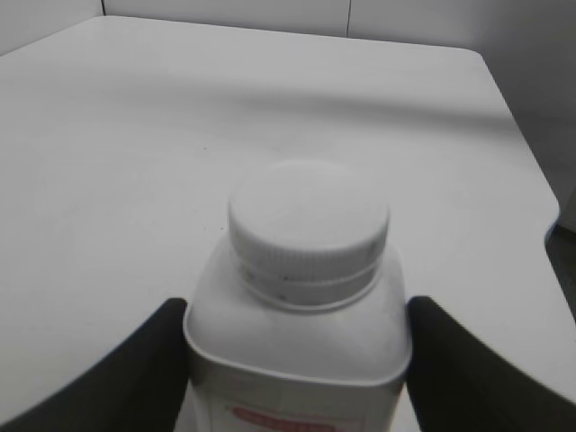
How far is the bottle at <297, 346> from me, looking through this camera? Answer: 10.1 cm
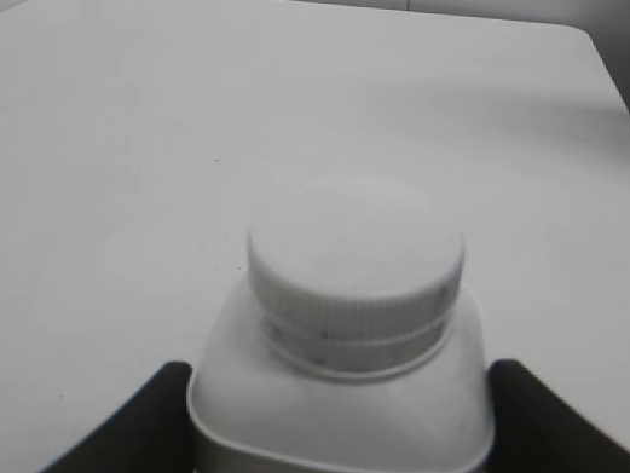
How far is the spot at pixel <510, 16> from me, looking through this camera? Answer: 61.7 cm
